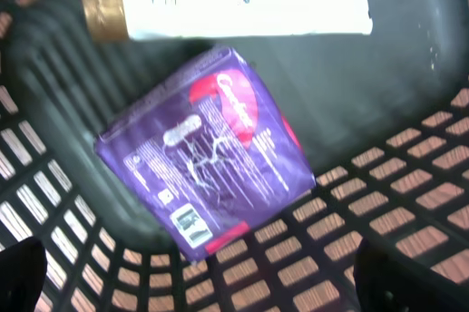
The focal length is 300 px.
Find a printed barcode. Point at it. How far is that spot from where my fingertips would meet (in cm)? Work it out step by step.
Where the fingertips would meet: pixel (192, 253), depth ≈ 9.5 cm
Printed barcode: pixel (190, 225), depth ≈ 21.8 cm
Forward = object depth − fingertip depth = 21.8 − 9.5 = 12.3 cm
Right of the fingertips ≈ -0.2 cm
Down from the fingertips ≈ 2.2 cm
Distance = √(forward² + right² + down²) = √(12.3² + (-0.2)² + 2.2²) = 12.5 cm
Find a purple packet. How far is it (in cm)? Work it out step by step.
Position in the image: (199, 148)
Edge pixels: (157, 87), (261, 223)
Apparent span = √((261 − 157)² + (223 − 87)²) = 171 px
Actual span ≈ 12.8 cm
Depth = focal length × actual span / apparent span = 300 × 12.8 / 171 = 22.5 cm
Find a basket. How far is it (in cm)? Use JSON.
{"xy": [15, 89], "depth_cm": 22.3}
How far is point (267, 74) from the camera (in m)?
0.256
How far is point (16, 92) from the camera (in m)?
0.223
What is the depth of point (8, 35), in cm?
20.7
